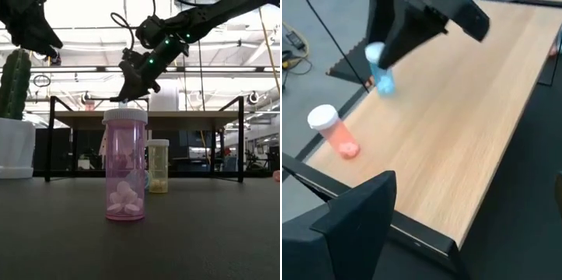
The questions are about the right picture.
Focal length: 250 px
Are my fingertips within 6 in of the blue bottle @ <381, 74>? no
